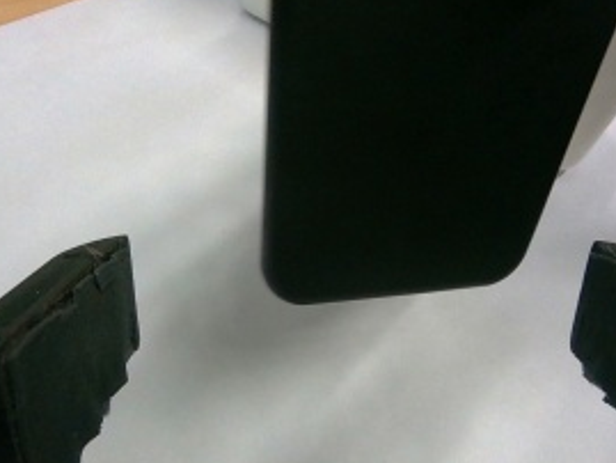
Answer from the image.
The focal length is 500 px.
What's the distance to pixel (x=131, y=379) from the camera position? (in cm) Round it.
approx. 19 cm
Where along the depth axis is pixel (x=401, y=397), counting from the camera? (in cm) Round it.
approx. 20 cm
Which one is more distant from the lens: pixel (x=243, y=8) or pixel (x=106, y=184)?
pixel (x=243, y=8)
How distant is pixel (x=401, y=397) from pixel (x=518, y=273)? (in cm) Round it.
approx. 9 cm
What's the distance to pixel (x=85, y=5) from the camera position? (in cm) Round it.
approx. 37 cm
